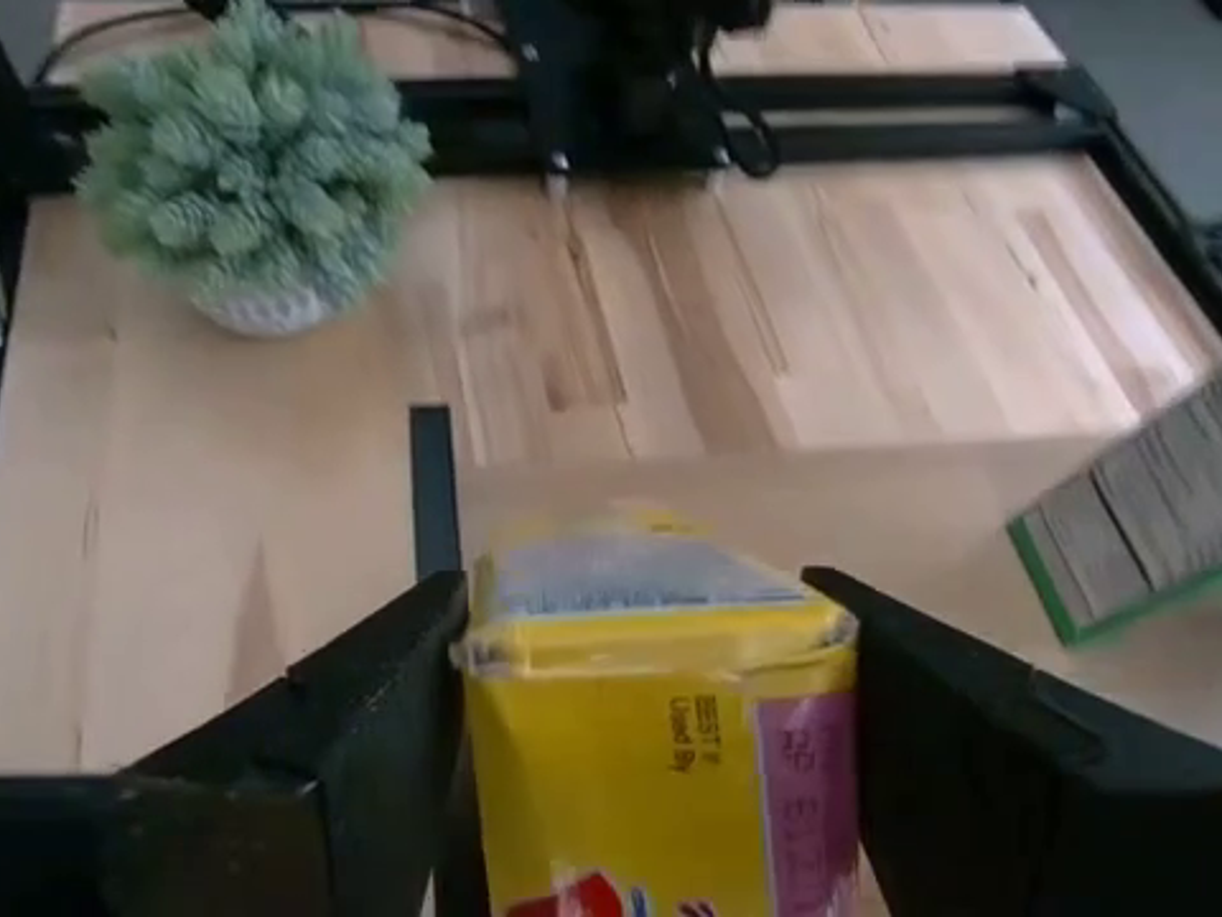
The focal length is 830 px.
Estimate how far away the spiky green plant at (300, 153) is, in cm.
35.5
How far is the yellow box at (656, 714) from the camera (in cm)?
8.0
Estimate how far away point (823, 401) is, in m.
0.465
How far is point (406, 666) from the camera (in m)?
0.076
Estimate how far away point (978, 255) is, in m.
0.539
